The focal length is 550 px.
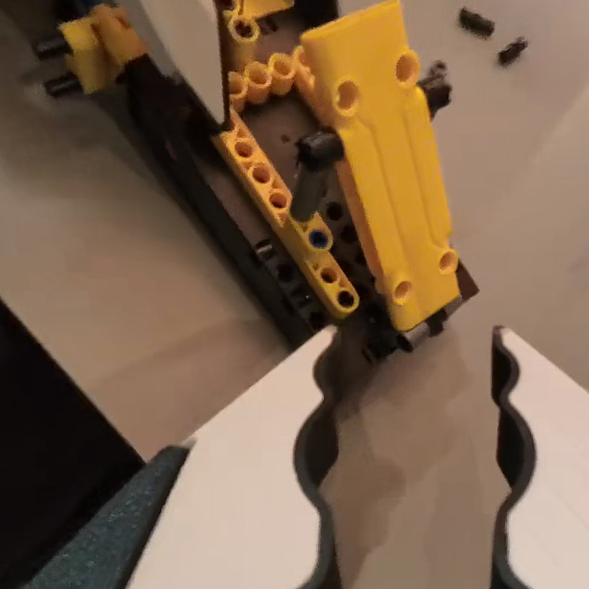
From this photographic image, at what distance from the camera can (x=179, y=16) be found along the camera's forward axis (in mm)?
148

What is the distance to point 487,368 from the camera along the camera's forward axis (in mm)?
192

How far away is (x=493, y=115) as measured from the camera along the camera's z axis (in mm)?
237

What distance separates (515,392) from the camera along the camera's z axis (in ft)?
0.324

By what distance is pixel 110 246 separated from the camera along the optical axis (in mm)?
187

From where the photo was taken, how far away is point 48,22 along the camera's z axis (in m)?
0.212

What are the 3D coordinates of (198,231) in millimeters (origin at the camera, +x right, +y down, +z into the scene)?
(-27, -17, 194)

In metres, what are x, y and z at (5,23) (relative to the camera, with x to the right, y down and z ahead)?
(-0.081, -0.077, 0.209)

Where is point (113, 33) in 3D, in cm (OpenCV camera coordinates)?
(-4.3, -6.6, 17.5)

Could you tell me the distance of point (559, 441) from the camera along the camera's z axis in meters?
0.084

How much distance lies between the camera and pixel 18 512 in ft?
1.008

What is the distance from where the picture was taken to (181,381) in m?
0.175

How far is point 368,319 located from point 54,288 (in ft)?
0.294
